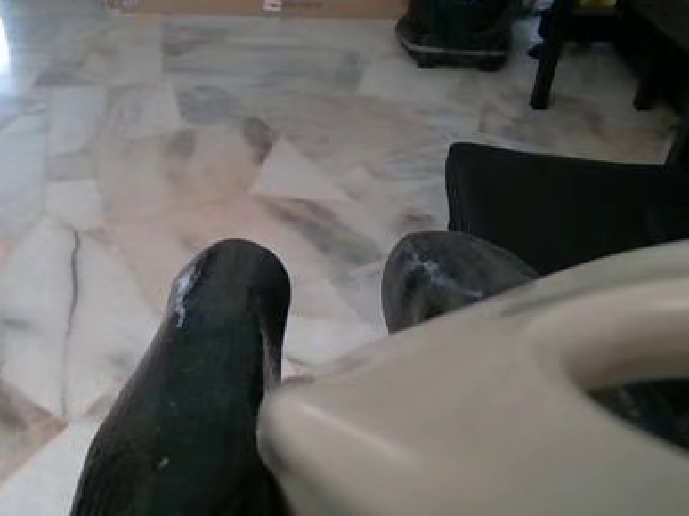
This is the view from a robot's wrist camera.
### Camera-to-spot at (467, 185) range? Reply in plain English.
Roughly 107 centimeters.

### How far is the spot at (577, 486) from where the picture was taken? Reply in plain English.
I'd say 8 centimeters.

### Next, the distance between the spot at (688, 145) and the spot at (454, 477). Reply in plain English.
About 128 centimeters, straight-line.

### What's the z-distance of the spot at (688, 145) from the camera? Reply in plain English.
Roughly 122 centimeters from the viewpoint.

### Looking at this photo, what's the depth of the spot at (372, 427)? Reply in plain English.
The spot at (372, 427) sits about 9 centimeters away.

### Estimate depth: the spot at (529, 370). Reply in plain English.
The spot at (529, 370) sits about 9 centimeters away.

